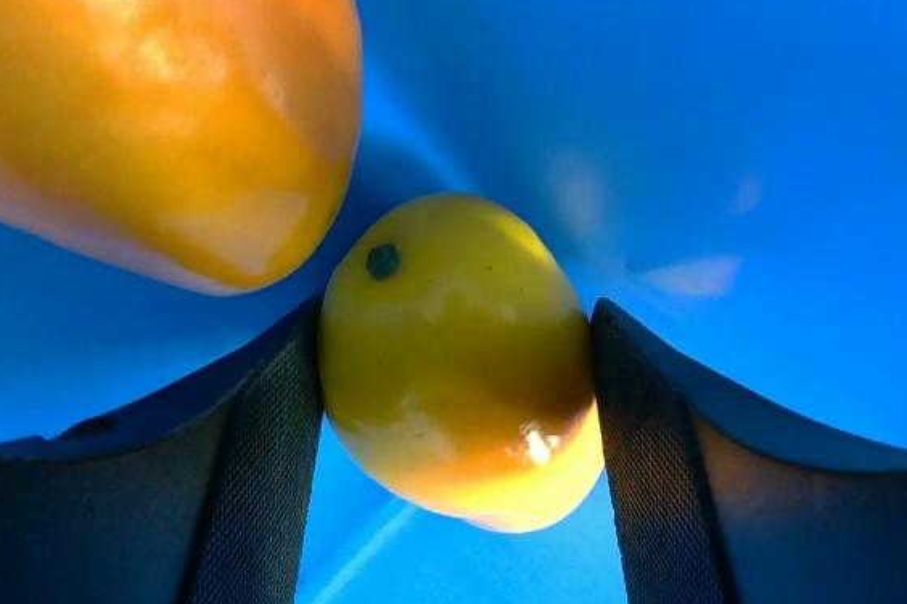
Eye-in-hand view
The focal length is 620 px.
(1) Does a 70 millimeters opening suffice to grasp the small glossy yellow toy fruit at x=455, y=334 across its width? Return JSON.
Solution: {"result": true}
